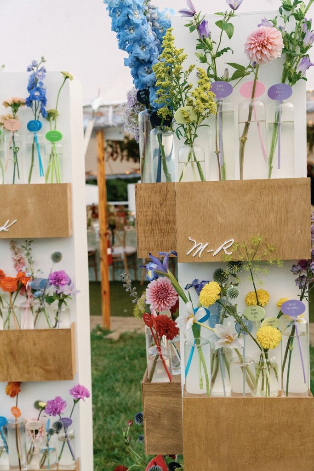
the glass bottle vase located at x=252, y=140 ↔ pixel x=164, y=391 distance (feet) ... 2
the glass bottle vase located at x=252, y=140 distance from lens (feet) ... 5
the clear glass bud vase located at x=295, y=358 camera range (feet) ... 5
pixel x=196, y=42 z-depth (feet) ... 5
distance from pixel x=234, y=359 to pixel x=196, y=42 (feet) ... 2
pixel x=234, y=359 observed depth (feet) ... 5
